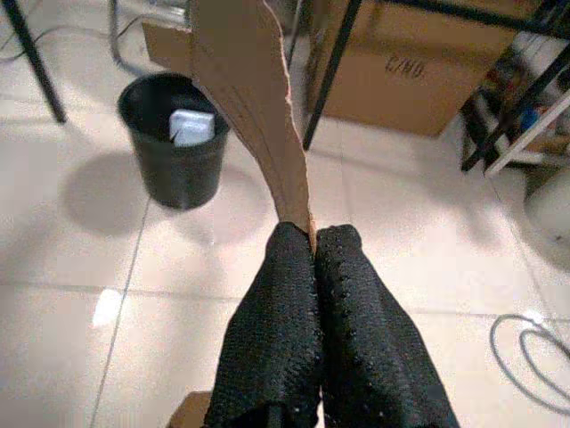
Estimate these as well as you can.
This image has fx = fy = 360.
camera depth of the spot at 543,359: 36 inches
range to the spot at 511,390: 34 inches
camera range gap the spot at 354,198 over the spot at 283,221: 38 inches
